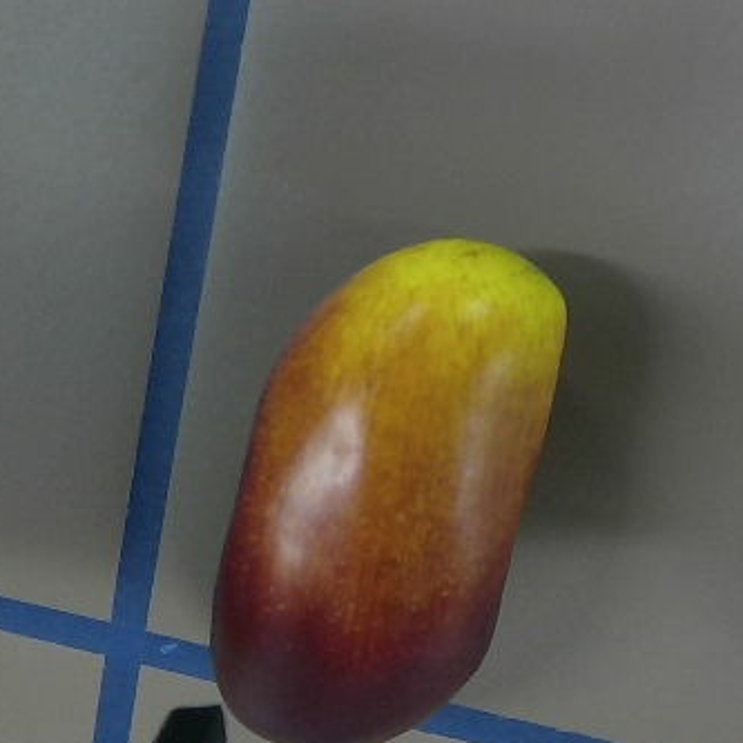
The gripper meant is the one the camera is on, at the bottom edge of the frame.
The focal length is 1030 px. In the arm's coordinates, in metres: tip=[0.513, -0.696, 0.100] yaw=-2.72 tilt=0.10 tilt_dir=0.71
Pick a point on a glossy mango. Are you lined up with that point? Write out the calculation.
Glossy mango: at (389, 494)
Where the gripper would land: (545, 525)
Error right in the image ≈ -0.028 m
Error up in the image ≈ 0.025 m
Image right, in the arm's axes = (cos(yaw), sin(yaw)) = (cos(-2.72), sin(-2.72)) = (-0.912, -0.409)
Image up, in the arm's axes = (-sin(yaw), cos(yaw)) = (0.409, -0.912)
Move = error right · image right + error up · image up = -0.028 · (-0.912, -0.409) + 0.025 · (0.409, -0.912) = (0.036, -0.011) m
New position = tip + move = (0.513, -0.696) + (0.036, -0.011) = (0.549, -0.707) m
Distance to move = √(0.036² + (-0.011)²) = 0.038 m
Lined up (within 0.02 m)? 0.038 ≥ 0.02, so no
